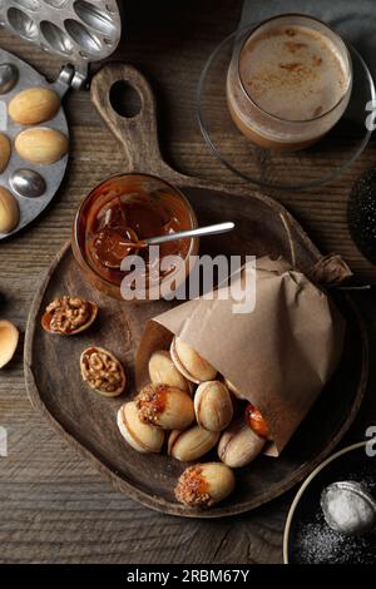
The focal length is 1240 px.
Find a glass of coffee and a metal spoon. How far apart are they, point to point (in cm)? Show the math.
Glass of coffee: at (288, 82), depth ~ 83.3 cm
Metal spoon: at (143, 243), depth ~ 80.8 cm
Difference across the image ~ 14.6 cm
Depth difference = 83.3 - 80.8 = 2.5 cm
Straight-line distance = sqrt(difference across the image**2 + depth difference**2) = sqrt(14.6**2 + 2.5**2) = 14.8 cm
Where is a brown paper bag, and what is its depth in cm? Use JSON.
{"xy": [262, 344], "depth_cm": 79.2}
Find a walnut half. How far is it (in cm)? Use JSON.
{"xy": [69, 316], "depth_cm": 82.2}
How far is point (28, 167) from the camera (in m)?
0.851
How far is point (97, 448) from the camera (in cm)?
82.7
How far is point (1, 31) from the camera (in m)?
0.860
